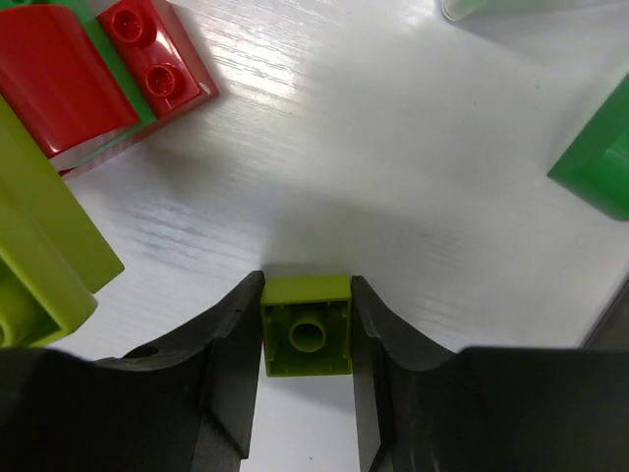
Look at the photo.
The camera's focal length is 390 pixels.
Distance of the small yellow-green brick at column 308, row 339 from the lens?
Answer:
Looks like 0.139 m.
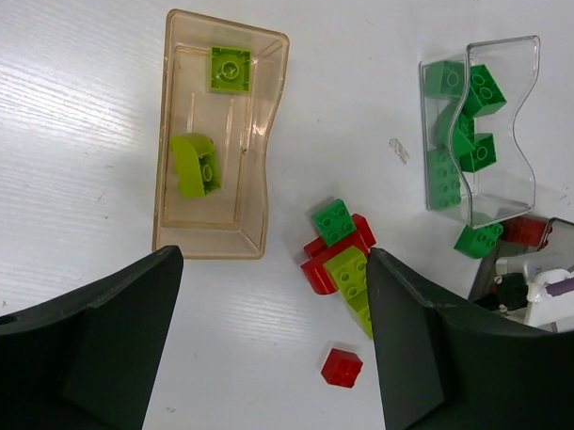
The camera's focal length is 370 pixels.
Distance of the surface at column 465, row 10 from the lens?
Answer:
Looks like 0.362 m.
